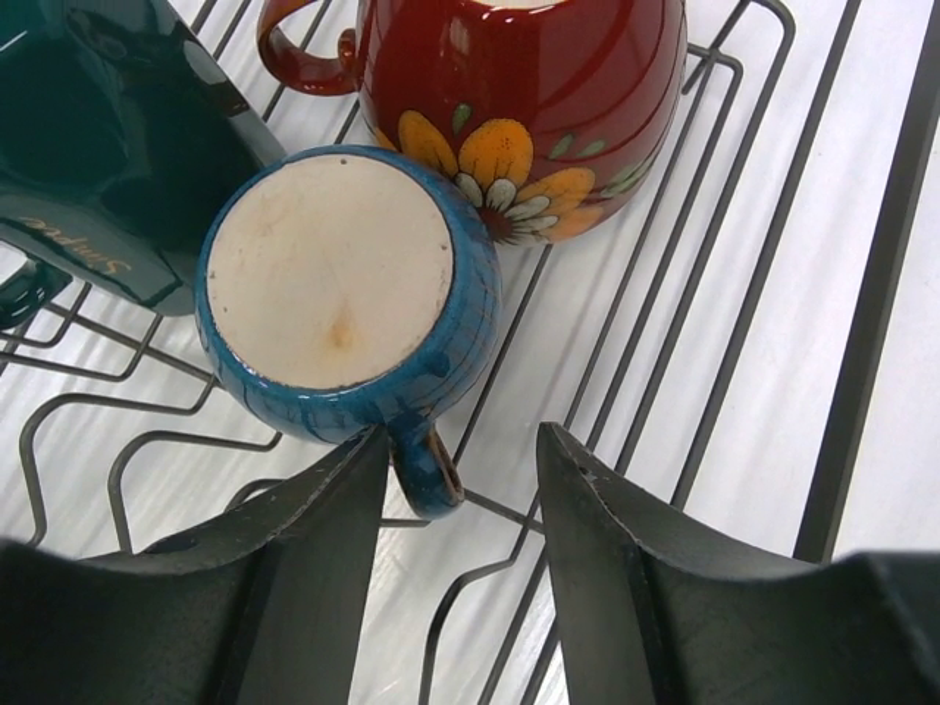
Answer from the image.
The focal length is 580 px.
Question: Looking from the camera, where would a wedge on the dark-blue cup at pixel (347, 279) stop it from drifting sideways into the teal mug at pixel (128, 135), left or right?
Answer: left

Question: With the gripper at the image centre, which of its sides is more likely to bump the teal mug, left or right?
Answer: left

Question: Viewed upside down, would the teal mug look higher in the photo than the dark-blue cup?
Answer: no

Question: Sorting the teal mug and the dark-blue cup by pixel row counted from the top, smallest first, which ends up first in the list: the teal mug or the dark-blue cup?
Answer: the teal mug

